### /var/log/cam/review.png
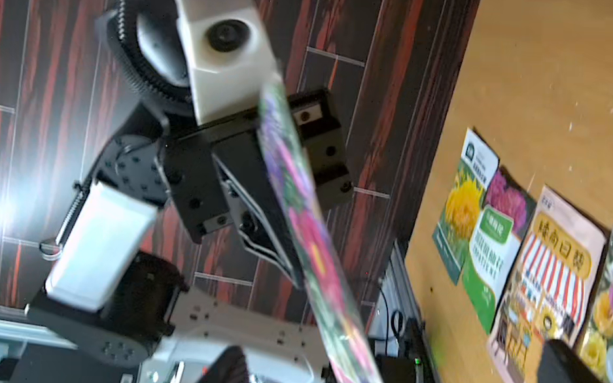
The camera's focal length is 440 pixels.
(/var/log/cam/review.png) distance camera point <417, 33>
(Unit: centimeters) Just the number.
76.0
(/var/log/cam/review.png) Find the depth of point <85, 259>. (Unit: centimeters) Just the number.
44.9
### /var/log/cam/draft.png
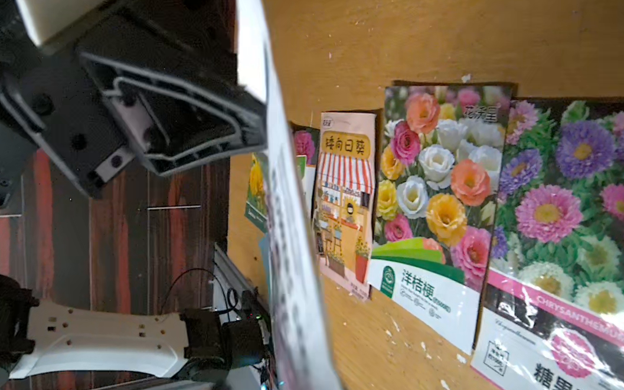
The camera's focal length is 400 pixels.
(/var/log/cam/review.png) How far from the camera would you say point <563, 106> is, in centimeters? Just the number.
39.0
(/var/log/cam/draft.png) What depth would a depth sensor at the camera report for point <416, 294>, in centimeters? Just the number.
34.4
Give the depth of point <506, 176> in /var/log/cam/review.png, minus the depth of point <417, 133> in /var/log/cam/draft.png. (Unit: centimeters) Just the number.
15.2
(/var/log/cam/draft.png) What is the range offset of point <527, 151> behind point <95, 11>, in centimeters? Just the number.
11.7
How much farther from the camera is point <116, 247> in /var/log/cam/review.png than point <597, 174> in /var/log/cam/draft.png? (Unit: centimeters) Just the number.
21.4
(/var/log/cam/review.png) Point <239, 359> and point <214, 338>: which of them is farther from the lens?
point <214, 338>
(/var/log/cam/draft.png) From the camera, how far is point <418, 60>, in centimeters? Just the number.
33.4
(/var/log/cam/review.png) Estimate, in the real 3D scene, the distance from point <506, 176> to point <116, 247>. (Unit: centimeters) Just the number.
40.6
